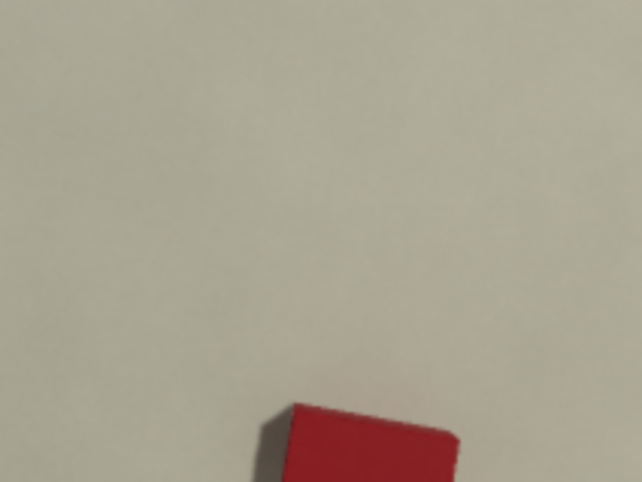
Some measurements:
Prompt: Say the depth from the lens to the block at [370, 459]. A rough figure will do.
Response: It's about 10 inches away.

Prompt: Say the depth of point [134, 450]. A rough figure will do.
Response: It's about 11 inches away.

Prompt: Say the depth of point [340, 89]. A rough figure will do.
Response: It's about 11 inches away.

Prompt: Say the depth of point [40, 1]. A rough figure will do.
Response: It's about 11 inches away.

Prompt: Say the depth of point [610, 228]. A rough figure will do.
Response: It's about 11 inches away.

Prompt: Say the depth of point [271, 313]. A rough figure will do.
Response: It's about 11 inches away.

